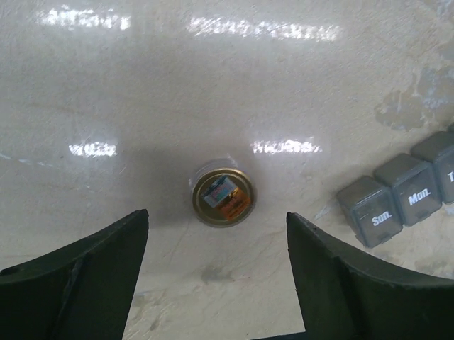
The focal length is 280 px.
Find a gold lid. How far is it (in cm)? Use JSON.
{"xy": [211, 216], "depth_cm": 16.1}
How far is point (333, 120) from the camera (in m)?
0.167
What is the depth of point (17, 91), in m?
0.133
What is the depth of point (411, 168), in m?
0.164
